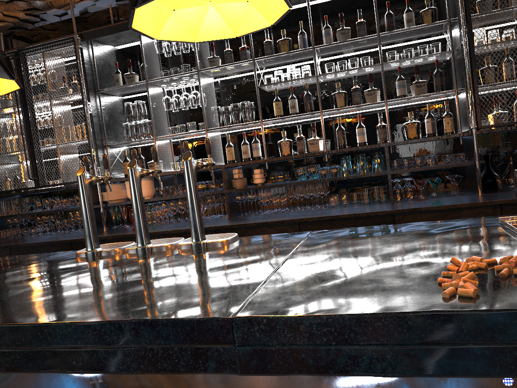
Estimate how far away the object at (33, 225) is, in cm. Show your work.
Edges: (31, 215), (33, 236)
Physical size: about 24.7 cm
Apparent size = sqrt((33 - 31)^2 + (236 - 215)^2) = 21 px
Focal length: about 450 px
Distance from the camera = focal length * physical size / apparent size = 450 * 24.7 / 21 = 529.3 cm
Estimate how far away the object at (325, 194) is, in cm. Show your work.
Edges: (326, 181), (324, 207)
Physical size: about 25.5 cm
Apparent size = sqrt((326 - 324)^2 + (207 - 181)^2) = 26 px
Distance from the camera = focal length * physical size / apparent size = 450 * 25.5 / 26 = 441.3 cm
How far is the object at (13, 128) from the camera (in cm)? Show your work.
Edges: (10, 119), (14, 136)
Physical size: about 19.2 cm
Apparent size = sqrt((14 - 10)^2 + (136 - 119)^2) = 17 px
Distance from the camera = focal length * physical size / apparent size = 450 * 19.2 / 17 = 508.2 cm
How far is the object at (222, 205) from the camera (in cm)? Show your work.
Edges: (220, 194), (222, 217)
Physical size: about 23.1 cm
Apparent size = sqrt((222 - 220)^2 + (217 - 194)^2) = 23 px
Distance from the camera = focal length * physical size / apparent size = 450 * 23.1 / 23 = 452.0 cm
